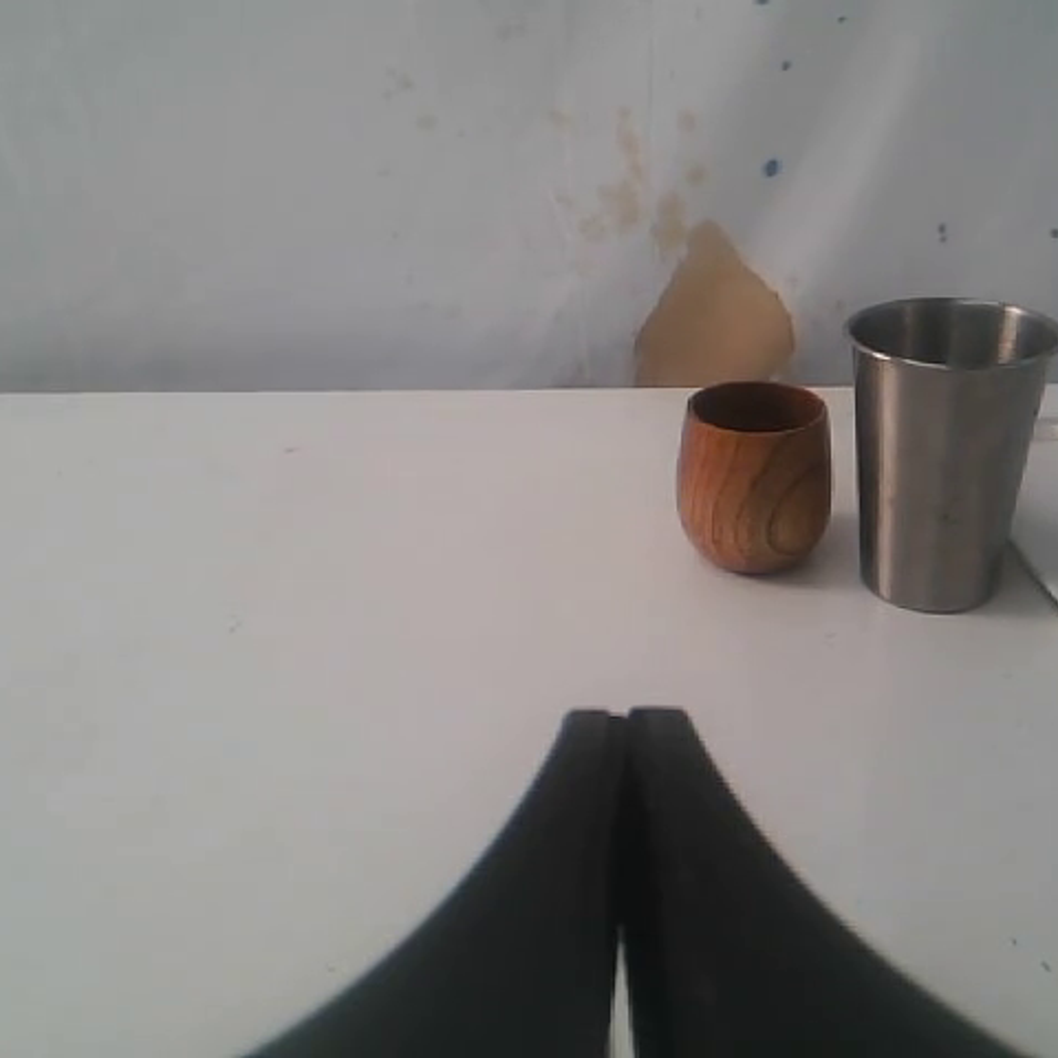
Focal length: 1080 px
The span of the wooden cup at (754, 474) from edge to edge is 0.069 meters.
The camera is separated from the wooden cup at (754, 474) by 0.473 meters.
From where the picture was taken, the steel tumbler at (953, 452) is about 0.432 meters away.
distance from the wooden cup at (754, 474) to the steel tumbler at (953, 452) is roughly 0.084 meters
